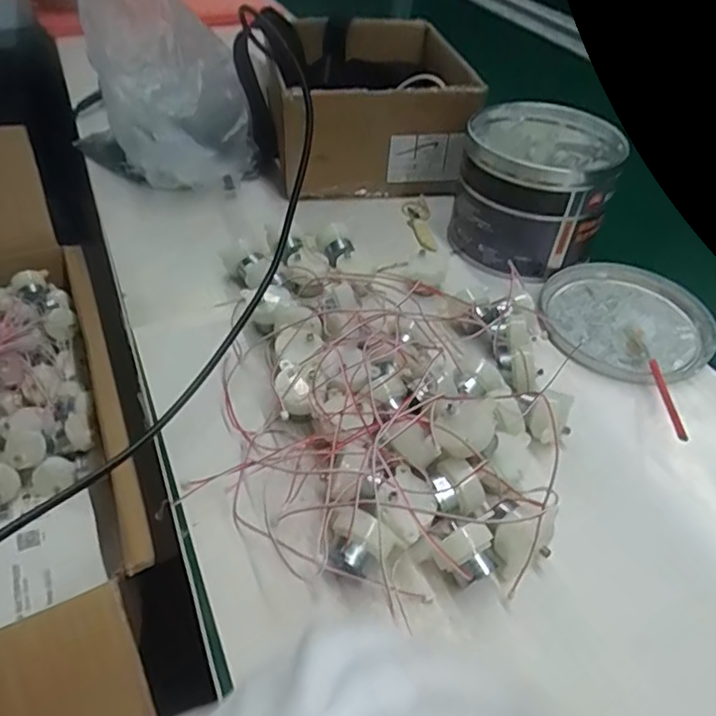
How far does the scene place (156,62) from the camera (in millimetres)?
527

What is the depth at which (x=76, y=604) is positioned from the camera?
1.146ft

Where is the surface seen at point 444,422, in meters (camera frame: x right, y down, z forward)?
(0.048, 0.036, 0.333)

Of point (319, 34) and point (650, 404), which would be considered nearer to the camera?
point (650, 404)

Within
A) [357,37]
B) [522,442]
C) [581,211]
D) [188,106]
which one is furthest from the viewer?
[357,37]

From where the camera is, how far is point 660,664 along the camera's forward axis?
0.285m

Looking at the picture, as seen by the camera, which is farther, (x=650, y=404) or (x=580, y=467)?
(x=650, y=404)

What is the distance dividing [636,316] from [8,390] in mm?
554

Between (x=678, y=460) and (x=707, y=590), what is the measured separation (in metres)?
0.083

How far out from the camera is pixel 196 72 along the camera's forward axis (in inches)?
21.20

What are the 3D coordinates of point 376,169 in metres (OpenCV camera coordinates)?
(0.018, -0.185, 0.583)

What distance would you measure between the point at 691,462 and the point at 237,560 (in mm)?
281

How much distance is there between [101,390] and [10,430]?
7.9cm

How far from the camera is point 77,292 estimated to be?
0.615 metres

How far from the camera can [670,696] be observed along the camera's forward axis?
10.81 inches

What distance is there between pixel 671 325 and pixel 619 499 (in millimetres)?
179

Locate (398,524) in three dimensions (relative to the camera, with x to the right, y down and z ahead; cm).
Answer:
(2.1, 8.6, 30.8)

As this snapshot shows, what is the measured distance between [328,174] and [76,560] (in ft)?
1.298

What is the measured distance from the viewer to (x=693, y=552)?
1.080 feet

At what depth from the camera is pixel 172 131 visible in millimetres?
504

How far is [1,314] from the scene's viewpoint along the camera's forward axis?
601 millimetres

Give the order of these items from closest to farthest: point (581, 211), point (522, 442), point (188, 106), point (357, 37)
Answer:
point (522, 442) < point (581, 211) < point (188, 106) < point (357, 37)

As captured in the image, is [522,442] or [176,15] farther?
[176,15]
